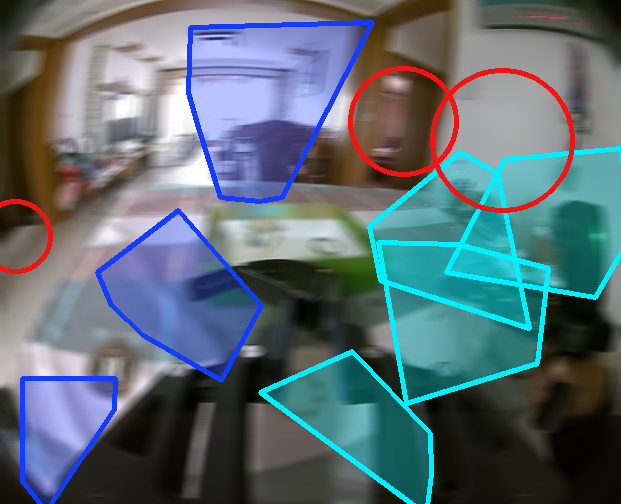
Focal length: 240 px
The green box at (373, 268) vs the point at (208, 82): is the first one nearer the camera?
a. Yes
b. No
a
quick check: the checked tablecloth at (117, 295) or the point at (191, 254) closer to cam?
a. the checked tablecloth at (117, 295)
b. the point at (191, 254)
a
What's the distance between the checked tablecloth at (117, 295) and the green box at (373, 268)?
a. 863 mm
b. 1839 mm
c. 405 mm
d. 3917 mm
c
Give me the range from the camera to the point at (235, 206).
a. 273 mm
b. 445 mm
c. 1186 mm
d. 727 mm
b
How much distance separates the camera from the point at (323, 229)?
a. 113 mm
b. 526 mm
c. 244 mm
b
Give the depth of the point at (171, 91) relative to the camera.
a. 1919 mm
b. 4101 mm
b
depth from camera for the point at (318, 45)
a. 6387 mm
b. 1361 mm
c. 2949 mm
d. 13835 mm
c
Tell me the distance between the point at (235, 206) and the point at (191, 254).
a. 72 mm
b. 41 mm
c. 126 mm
c
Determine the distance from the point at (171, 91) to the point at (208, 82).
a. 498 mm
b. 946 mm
b
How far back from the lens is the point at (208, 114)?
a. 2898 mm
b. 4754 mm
b
